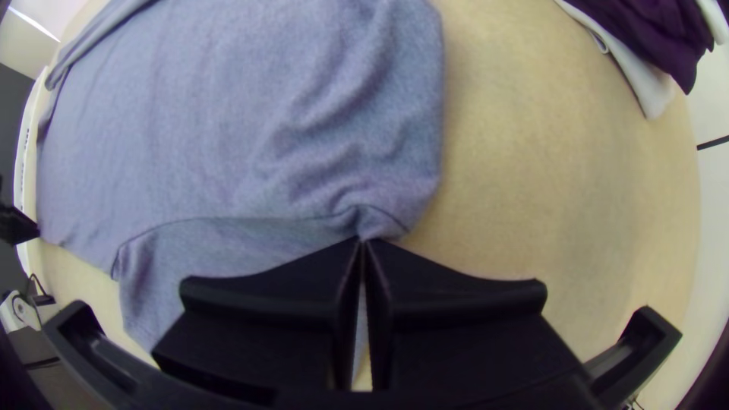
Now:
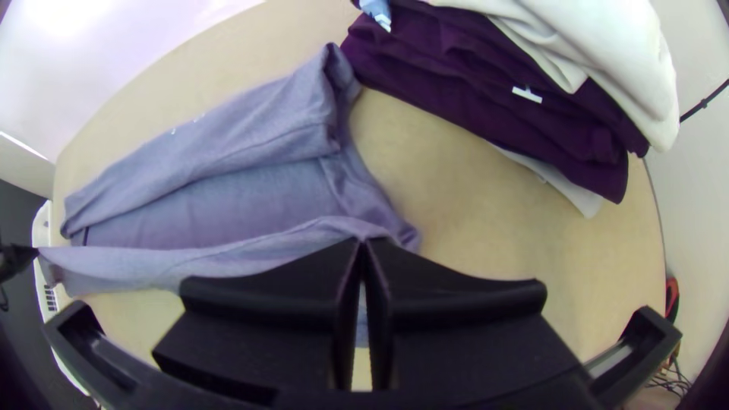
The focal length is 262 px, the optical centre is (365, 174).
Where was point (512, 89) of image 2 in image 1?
out of view
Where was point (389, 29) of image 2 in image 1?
out of view
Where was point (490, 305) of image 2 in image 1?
on the gripper
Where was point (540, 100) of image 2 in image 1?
out of view
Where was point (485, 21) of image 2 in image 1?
out of view
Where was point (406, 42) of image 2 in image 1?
out of view
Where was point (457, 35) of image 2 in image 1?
out of view
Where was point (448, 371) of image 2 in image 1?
on the gripper
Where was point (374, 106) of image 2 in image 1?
out of view
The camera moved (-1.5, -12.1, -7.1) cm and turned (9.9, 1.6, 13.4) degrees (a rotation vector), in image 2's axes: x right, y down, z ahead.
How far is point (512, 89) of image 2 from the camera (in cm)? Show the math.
In image 1: out of view, so can't triangulate
Estimated depth ~ 17.3 cm
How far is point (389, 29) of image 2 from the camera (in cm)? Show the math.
In image 1: out of view, so can't triangulate
Estimated depth ~ 20.0 cm
